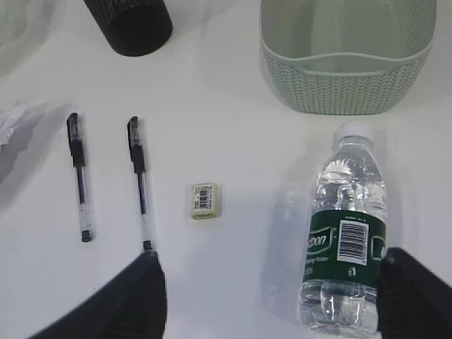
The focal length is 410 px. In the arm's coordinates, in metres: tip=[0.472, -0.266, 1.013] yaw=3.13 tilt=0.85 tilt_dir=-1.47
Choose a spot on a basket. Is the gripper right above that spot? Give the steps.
Basket: pixel (366, 25)
Where the gripper would land: (298, 322)
Gap right in the picture ~ 0.088 m
Gap up in the picture ~ 0.321 m
Picture right, in the arm's axes = (cos(yaw), sin(yaw)) = (cos(3.13), sin(3.13)) = (-1.000, 0.012)
Picture up, in the arm's axes = (-sin(yaw), cos(yaw)) = (-0.012, -1.000)
Move = gap right * picture right + gap up * picture up = 0.088 * (-1.000, 0.012) + 0.321 * (-0.012, -1.000) = (-0.092, -0.320) m
New position = tip + move = (0.472, -0.266) + (-0.092, -0.320) = (0.380, -0.586) m
Distance to move = sqrt((-0.092)**2 + (-0.320)**2) = 0.333 m
Lined up (within 0.02 m)? 0.333 >= 0.02, so no
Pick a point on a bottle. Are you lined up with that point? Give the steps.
Bottle: pixel (347, 237)
Where the gripper would land: (298, 322)
Gap right in the picture ~ 0.040 m
Gap up in the picture ~ 0.053 m
Picture right, in the arm's axes = (cos(yaw), sin(yaw)) = (cos(3.13), sin(3.13)) = (-1.000, 0.012)
Picture up, in the arm's axes = (-sin(yaw), cos(yaw)) = (-0.012, -1.000)
Move = gap right * picture right + gap up * picture up = 0.040 * (-1.000, 0.012) + 0.053 * (-0.012, -1.000) = (-0.041, -0.053) m
New position = tip + move = (0.472, -0.266) + (-0.041, -0.053) = (0.431, -0.319) m
Distance to move = sqrt((-0.041)**2 + (-0.053)**2) = 0.067 m
Lined up (within 0.02 m)? 0.067 >= 0.02, so no
